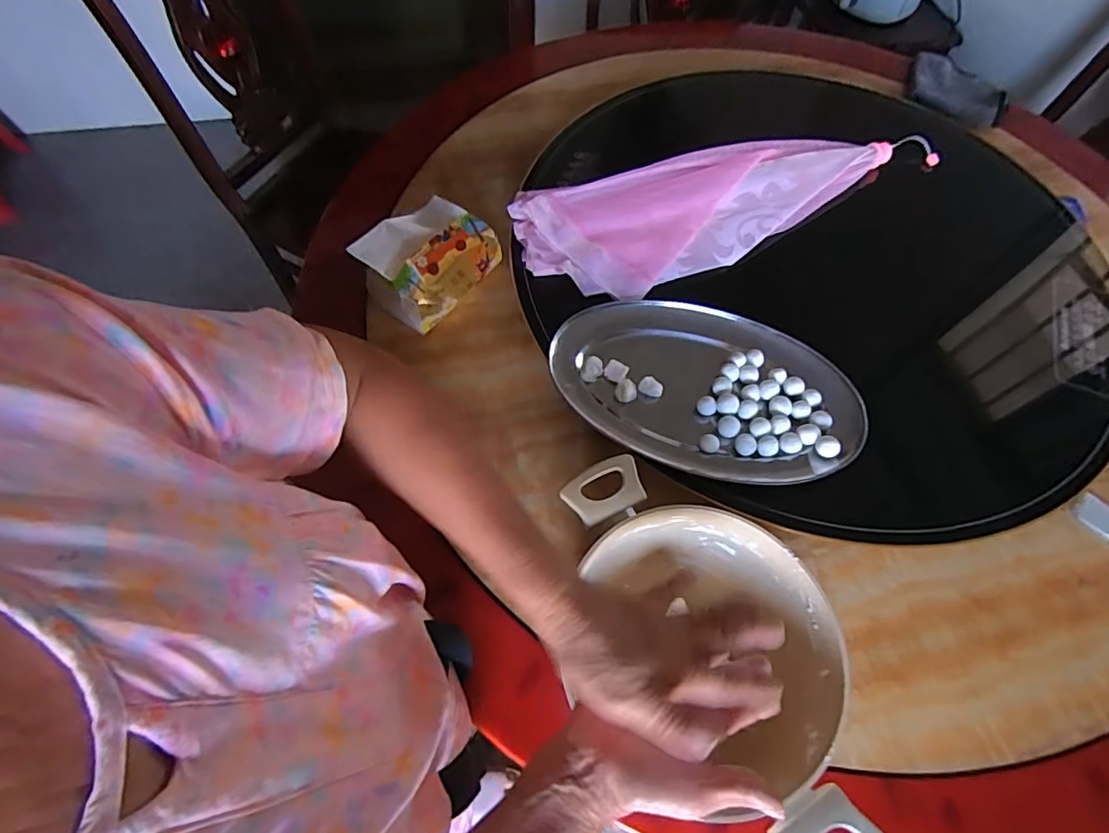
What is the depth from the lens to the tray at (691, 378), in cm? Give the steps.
Edge pixels: (549, 351), (869, 431)
Physical span parallel to the image plane ≈ 36.2 cm
Apparent span = sqrt((869 - 549)^2 + (431 - 351)^2) = 330 px
Focal length ≈ 540 px
Distance = focal length * physical span / apparent span = 540 * 36.2 / 330 = 59.2 cm
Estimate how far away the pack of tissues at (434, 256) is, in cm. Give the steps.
Edge pixels: (376, 301), (467, 211)
Physical span parallel to the image plane ≈ 16.0 cm
Apparent span = sqrt((467 - 376)^2 + (301 - 211)^2) = 128 px
Distance = focal length * physical span / apparent span = 540 * 16.0 / 128 = 67.5 cm
